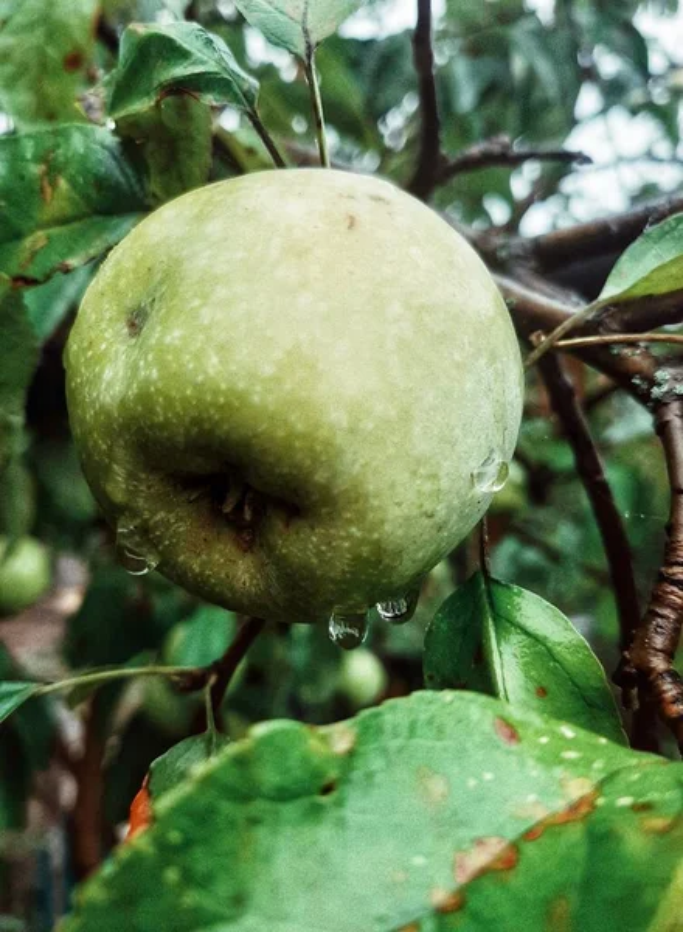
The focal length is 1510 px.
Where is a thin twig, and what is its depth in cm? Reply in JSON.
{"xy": [596, 493], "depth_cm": 31.6}
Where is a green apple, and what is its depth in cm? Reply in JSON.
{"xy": [292, 393], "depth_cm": 21.0}
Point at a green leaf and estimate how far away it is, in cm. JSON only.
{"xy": [520, 654], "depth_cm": 24.4}
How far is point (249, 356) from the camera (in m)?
0.211
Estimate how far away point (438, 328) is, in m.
0.221
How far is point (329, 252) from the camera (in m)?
0.220
